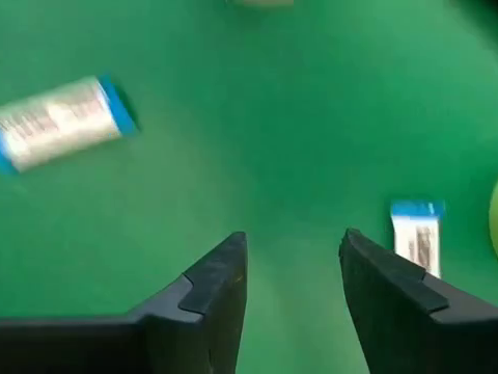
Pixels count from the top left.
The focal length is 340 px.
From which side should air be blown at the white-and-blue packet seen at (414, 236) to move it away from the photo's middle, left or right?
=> Left
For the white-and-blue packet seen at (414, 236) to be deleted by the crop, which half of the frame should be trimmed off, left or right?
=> Right
